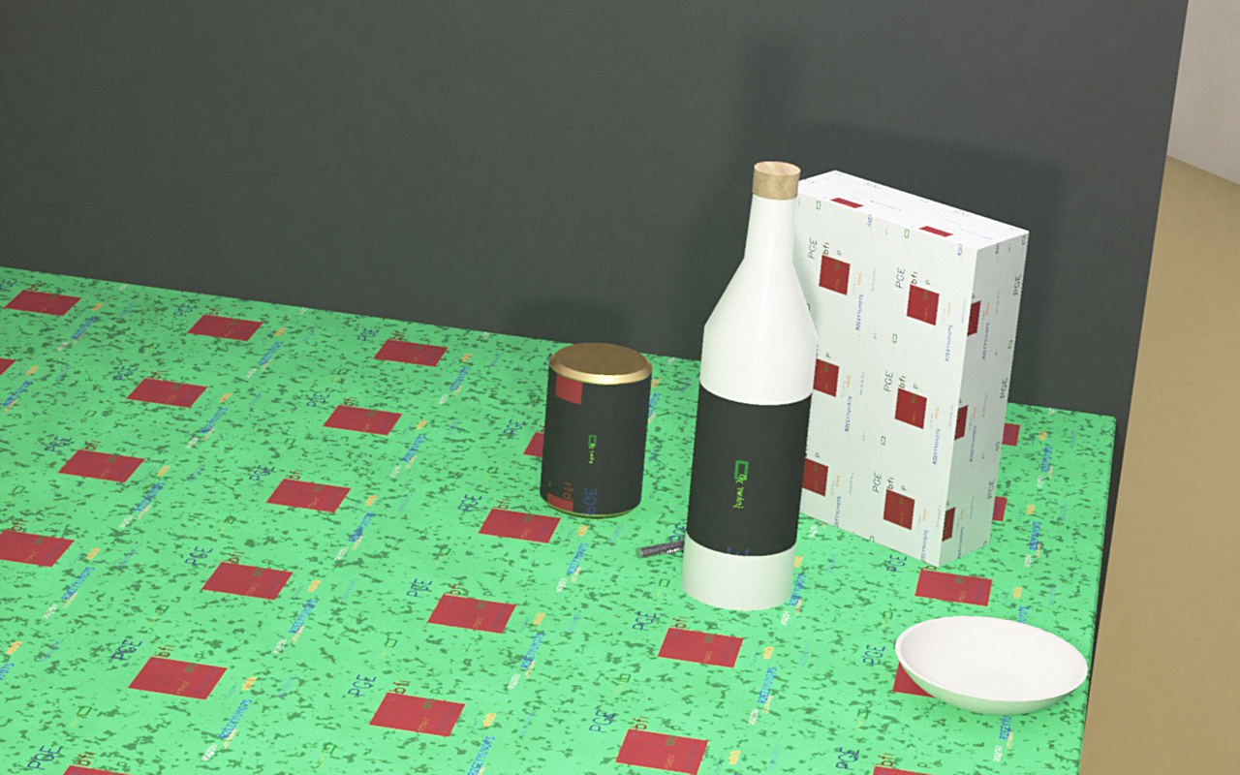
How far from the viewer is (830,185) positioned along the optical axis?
7.588ft

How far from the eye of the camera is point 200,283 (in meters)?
2.697

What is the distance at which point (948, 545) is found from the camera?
229.1 cm

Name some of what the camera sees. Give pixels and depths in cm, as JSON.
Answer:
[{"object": "bottle", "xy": [753, 416], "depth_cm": 214.6}, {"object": "bolt", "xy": [661, 548], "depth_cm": 226.3}]

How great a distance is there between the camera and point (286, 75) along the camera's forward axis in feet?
8.598

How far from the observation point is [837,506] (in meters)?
2.336

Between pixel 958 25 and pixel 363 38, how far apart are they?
475 millimetres

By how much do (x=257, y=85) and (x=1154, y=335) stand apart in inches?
91.44

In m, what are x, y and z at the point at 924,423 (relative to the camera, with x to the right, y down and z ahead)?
(0.213, 0.025, 2.267)

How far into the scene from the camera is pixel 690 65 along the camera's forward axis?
8.393ft

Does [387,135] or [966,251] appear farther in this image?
[387,135]

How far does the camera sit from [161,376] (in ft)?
8.262

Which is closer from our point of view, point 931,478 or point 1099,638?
point 931,478

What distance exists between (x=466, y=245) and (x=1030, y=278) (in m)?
0.456

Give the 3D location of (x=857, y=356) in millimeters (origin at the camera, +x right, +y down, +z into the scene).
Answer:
(168, -22, 2293)

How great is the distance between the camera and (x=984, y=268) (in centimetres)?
221.8

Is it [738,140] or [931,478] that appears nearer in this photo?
[931,478]

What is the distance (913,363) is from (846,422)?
7.9 centimetres
